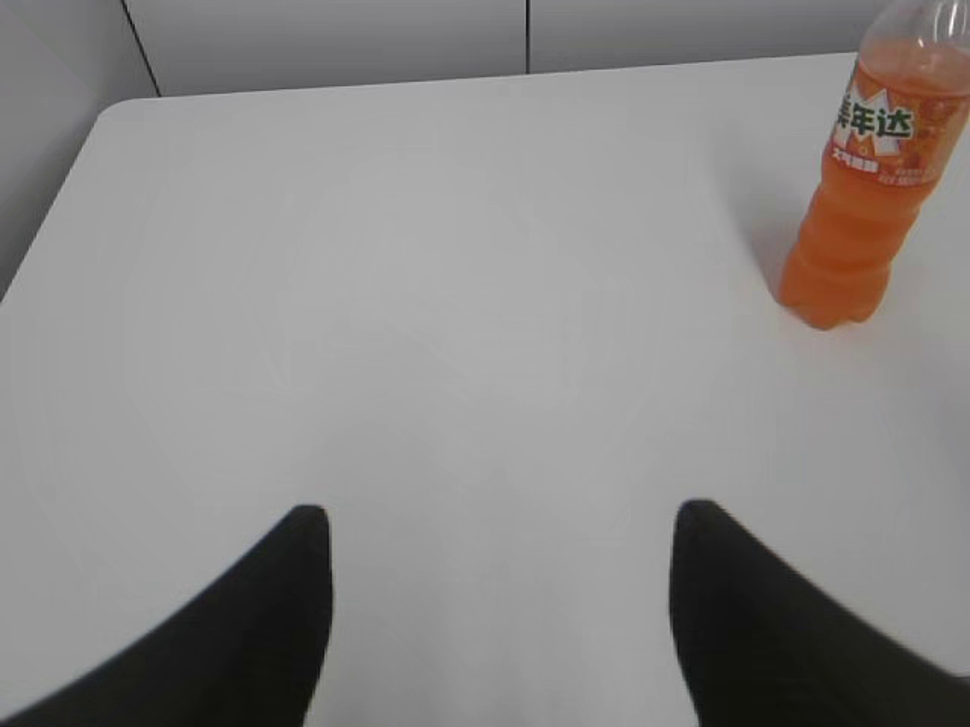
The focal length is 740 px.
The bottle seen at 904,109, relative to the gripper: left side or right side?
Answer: The bottle seen at 904,109? right.
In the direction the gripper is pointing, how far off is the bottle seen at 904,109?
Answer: 289 mm in the pointing direction.
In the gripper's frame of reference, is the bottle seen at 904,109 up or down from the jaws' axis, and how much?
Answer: Go 48 mm up.
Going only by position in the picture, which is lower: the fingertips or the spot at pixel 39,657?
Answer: In the picture, the spot at pixel 39,657 appears lower than the fingertips.
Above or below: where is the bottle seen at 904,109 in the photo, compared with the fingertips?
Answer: The bottle seen at 904,109 appears above the fingertips in the photo.
